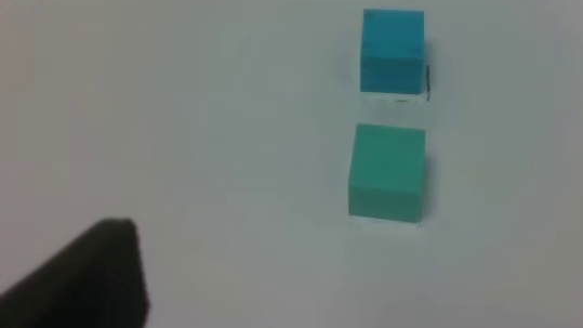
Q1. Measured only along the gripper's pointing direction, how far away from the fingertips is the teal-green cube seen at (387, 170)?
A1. 21.8 centimetres

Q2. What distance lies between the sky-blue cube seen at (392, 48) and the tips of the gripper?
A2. 30.1 centimetres

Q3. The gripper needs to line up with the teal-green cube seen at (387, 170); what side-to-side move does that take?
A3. right by 2.6 centimetres

